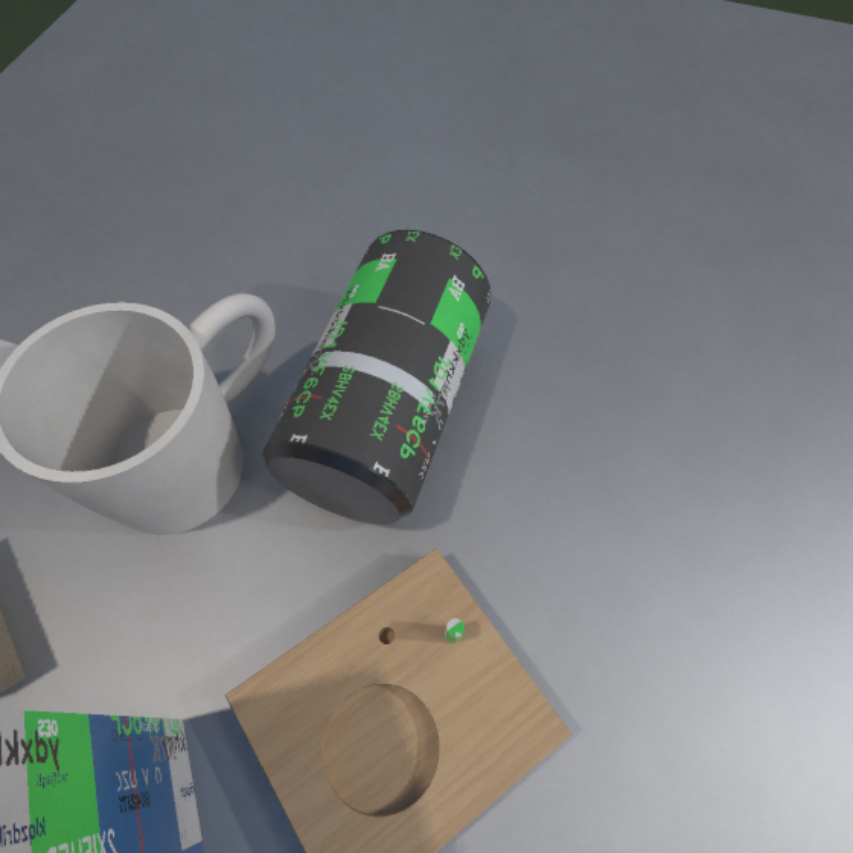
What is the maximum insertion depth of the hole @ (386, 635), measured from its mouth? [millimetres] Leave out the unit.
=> 8
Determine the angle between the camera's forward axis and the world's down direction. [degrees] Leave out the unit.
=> 27
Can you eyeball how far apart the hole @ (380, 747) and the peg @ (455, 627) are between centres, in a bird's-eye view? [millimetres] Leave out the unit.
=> 47
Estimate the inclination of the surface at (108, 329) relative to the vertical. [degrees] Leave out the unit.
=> 1
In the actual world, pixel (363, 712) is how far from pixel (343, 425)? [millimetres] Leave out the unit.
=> 109
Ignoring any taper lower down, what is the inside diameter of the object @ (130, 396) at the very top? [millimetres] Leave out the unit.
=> 68
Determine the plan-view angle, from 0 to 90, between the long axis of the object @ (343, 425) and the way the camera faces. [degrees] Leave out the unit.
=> 17
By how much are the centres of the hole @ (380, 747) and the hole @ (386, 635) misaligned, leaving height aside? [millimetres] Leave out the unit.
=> 38
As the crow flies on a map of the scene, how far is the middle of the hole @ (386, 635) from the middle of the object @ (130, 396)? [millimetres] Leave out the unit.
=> 130
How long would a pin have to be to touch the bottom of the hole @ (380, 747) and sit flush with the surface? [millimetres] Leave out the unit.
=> 6
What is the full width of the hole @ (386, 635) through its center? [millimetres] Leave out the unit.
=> 6
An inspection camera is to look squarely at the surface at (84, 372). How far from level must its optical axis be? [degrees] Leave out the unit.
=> 3
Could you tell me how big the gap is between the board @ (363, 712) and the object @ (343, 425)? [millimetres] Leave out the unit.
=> 17
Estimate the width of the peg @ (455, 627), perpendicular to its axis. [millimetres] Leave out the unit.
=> 7
